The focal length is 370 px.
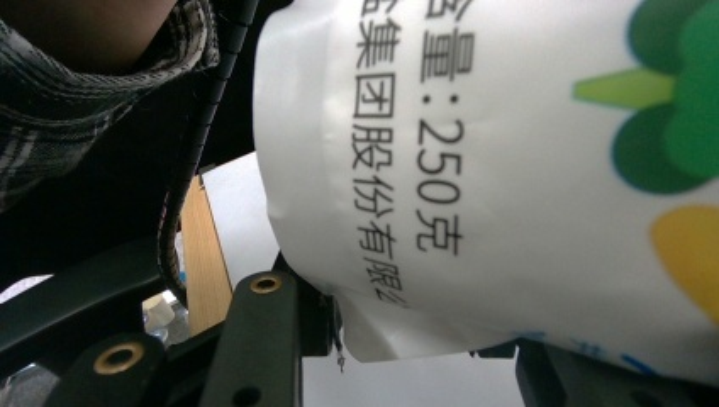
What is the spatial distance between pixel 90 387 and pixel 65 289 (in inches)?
15.13

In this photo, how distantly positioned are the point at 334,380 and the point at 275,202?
0.141 meters

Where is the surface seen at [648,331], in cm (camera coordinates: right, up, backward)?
(3.7, -1.7, -4.7)

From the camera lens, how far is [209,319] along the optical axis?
0.263m

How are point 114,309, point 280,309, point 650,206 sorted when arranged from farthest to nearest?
point 114,309, point 280,309, point 650,206

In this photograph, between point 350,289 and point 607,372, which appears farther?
point 350,289

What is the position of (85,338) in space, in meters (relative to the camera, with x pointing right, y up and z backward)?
(-0.258, -0.128, -0.345)

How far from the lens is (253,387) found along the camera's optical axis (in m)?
0.051

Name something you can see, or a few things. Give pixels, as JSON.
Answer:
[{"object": "plaid sleeve", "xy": [68, 83]}]

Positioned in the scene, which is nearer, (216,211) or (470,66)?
(470,66)

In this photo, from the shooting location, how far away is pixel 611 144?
0.042 meters

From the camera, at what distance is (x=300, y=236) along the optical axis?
0.241ft

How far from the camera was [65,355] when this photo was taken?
0.342 m

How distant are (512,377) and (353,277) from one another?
133 mm

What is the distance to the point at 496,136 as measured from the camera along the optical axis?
48mm

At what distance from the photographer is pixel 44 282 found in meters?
0.355

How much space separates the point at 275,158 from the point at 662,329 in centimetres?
6.3

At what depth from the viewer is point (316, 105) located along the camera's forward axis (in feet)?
0.199
